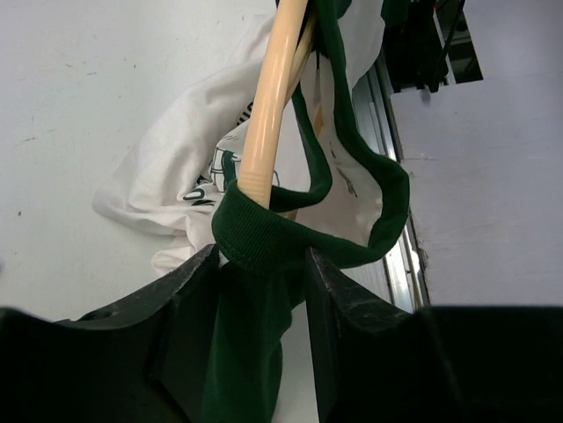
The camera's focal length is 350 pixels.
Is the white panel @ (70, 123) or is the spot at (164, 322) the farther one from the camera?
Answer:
The white panel @ (70, 123) is deeper.
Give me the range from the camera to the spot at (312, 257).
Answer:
The spot at (312, 257) sits about 12.8cm away.
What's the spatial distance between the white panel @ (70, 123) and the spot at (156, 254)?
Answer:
I get 24.2cm.
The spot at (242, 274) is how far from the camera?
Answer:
14.1cm, roughly.
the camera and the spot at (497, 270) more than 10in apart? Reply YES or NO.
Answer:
YES.
